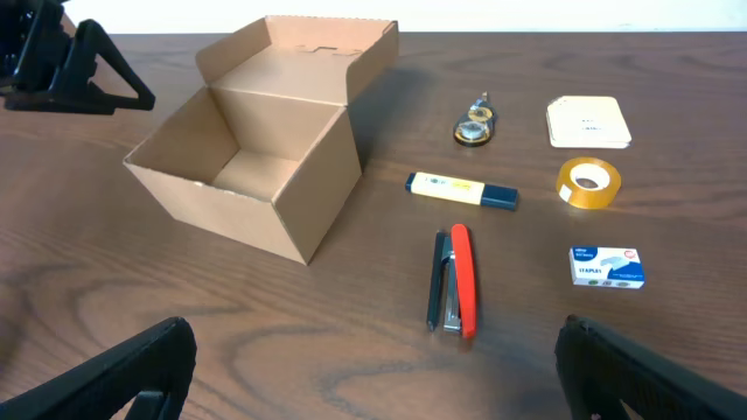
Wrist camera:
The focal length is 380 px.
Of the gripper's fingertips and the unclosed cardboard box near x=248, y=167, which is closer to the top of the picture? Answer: the unclosed cardboard box near x=248, y=167
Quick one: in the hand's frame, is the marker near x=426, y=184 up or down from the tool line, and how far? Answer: 7.6 cm down
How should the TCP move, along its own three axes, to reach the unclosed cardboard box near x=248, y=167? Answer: 16.2 cm to the left, 8.6 cm down and 39.9 cm forward
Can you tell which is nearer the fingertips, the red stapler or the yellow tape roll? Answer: the red stapler
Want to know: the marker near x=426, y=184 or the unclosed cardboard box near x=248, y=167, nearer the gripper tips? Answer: the marker
